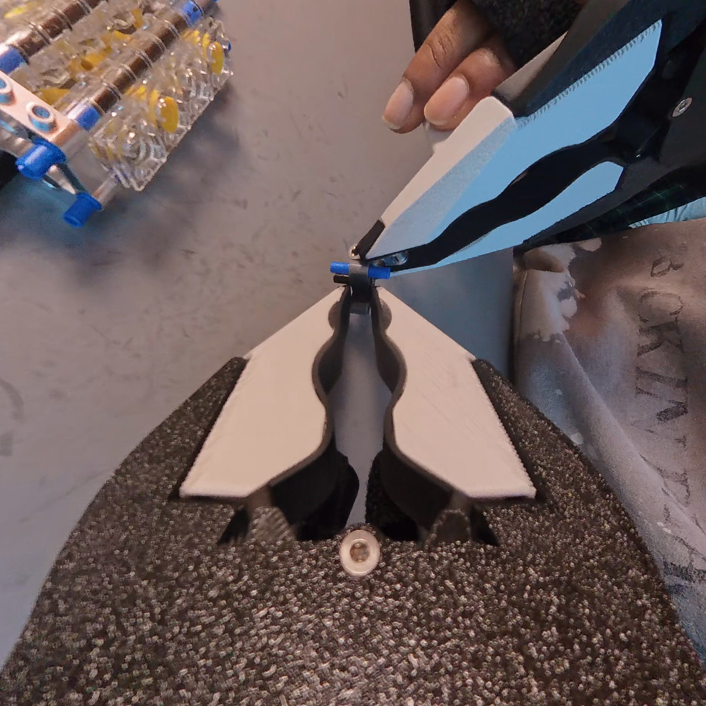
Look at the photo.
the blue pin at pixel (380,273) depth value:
0.138 m.
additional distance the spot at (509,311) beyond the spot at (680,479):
0.097 m.
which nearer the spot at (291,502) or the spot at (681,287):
The spot at (291,502).
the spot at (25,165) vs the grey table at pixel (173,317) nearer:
The spot at (25,165).
